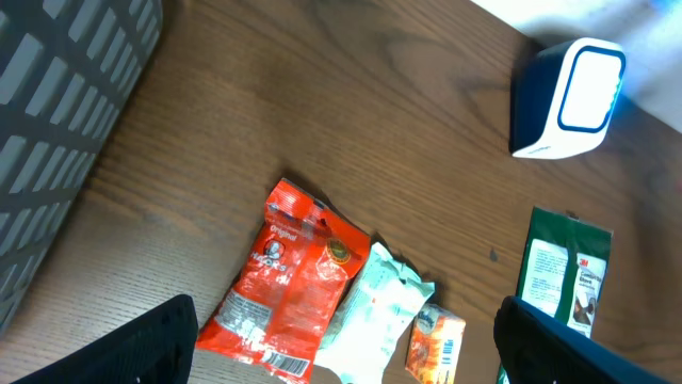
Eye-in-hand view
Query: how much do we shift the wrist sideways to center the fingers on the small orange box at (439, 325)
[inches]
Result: right by 3.7 inches
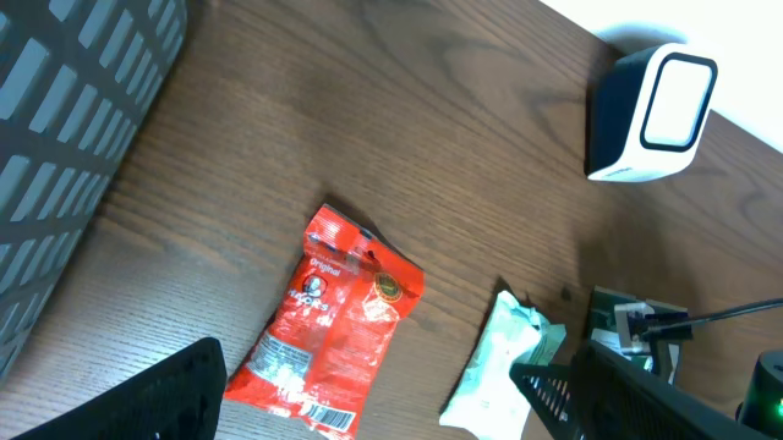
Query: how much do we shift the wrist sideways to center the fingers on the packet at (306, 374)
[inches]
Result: left by 2.6 inches
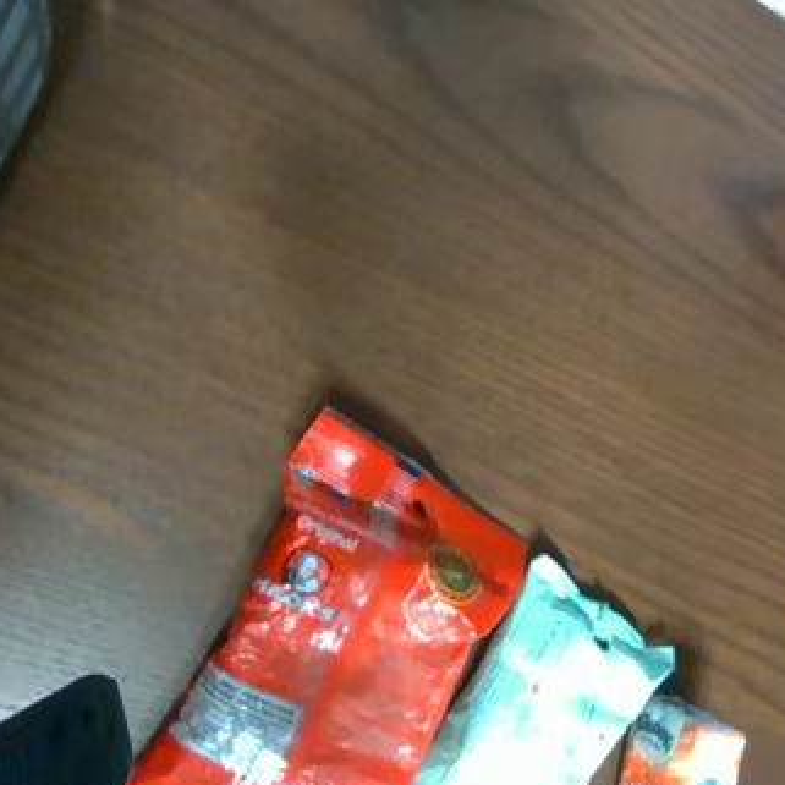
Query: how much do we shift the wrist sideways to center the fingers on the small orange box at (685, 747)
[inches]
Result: right by 3.7 inches
